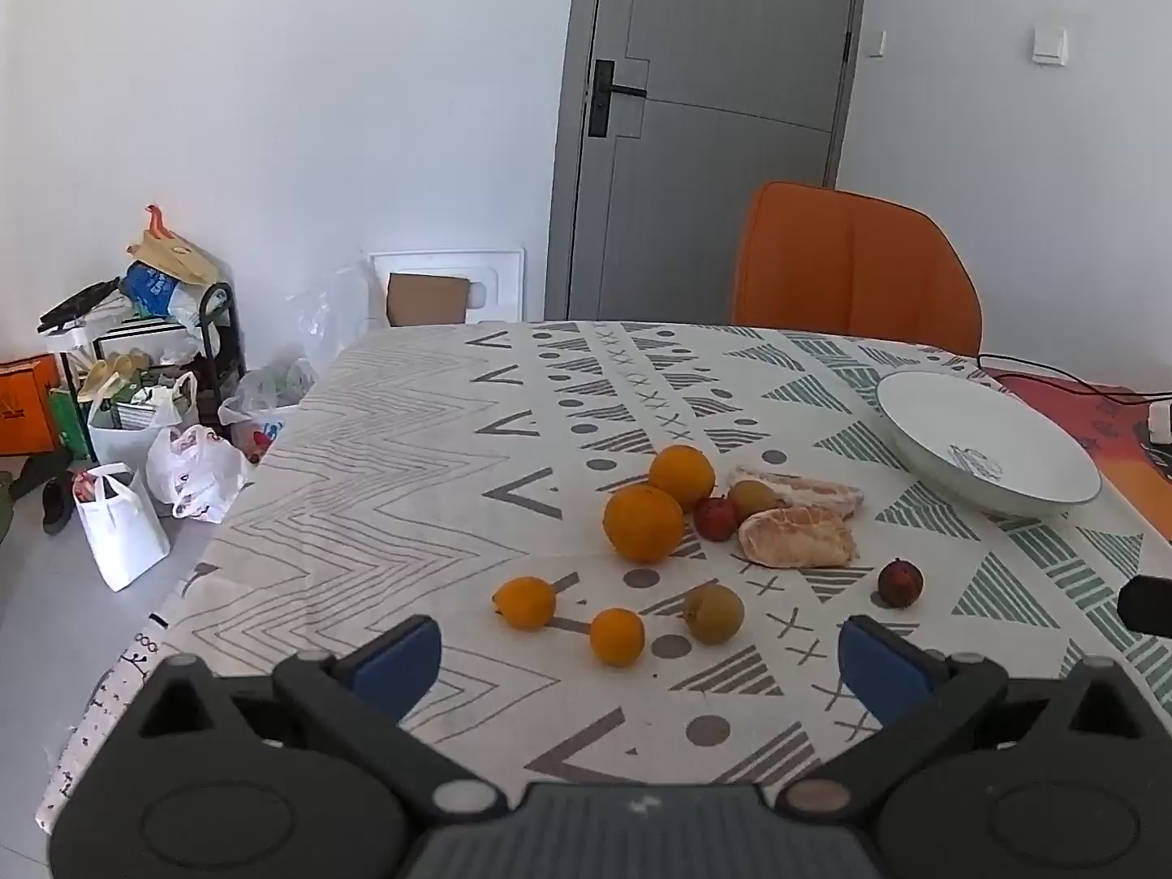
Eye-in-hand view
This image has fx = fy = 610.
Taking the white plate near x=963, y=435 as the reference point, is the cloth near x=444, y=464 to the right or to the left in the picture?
left
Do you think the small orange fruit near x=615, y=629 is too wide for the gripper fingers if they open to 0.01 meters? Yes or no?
yes
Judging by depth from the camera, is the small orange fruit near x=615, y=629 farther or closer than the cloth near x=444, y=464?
closer
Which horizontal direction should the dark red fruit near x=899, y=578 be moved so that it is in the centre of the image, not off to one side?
left
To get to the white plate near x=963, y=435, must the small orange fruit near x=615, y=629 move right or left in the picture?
right
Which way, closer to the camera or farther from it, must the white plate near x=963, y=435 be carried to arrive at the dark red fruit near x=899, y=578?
closer
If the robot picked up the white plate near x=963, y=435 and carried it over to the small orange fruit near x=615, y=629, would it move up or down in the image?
down
